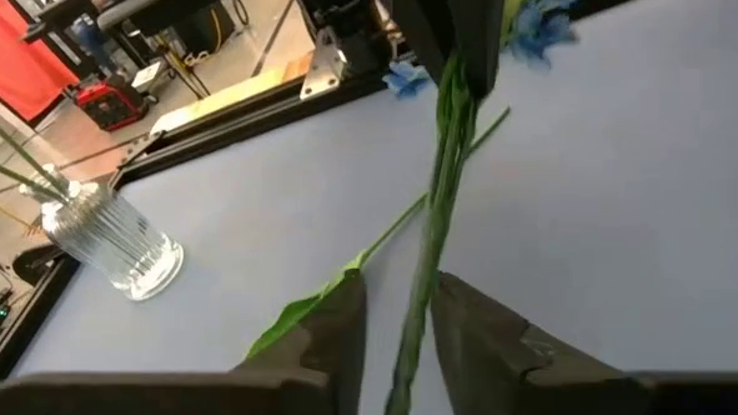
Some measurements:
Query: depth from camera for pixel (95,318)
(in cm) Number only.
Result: 37.0
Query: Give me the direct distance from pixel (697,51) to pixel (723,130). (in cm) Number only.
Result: 8.6
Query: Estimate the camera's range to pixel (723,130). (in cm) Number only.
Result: 24.0
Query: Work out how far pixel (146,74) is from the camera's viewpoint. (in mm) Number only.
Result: 3724
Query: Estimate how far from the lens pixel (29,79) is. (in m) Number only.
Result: 4.497
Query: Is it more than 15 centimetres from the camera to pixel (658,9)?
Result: Yes.
